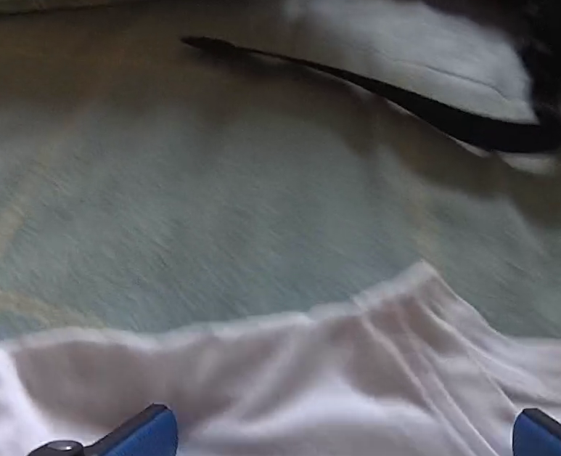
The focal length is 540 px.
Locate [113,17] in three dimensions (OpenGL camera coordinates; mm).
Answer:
(-100, 124, -292)

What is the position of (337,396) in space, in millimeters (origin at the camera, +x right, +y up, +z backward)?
(16, -50, -156)

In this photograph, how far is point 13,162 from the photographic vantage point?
20.8 centimetres

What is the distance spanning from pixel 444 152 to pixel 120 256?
153mm

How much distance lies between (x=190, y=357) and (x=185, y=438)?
2.6cm

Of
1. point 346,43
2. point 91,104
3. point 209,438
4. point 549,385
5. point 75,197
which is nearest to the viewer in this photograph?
point 209,438

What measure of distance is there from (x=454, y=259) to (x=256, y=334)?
0.279 ft

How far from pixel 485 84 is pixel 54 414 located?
282 mm

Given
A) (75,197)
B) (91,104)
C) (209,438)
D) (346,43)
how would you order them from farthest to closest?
1. (346,43)
2. (91,104)
3. (75,197)
4. (209,438)

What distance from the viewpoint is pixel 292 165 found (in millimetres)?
224

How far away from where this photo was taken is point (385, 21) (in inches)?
12.94

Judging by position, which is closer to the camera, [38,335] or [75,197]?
[38,335]

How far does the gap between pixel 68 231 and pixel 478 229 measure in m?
0.162

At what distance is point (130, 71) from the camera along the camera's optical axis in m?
0.257

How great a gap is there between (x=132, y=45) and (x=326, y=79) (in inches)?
4.14

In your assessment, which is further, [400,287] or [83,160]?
[83,160]

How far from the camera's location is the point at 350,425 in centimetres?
15.0

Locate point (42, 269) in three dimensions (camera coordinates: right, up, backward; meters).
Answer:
(-0.083, -0.013, -0.176)

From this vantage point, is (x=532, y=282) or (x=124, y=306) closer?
(x=124, y=306)

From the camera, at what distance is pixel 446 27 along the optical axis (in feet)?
1.120

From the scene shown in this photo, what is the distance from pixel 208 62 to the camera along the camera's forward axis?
268mm

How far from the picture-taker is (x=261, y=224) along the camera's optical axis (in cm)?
20.1

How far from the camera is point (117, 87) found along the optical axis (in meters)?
0.247
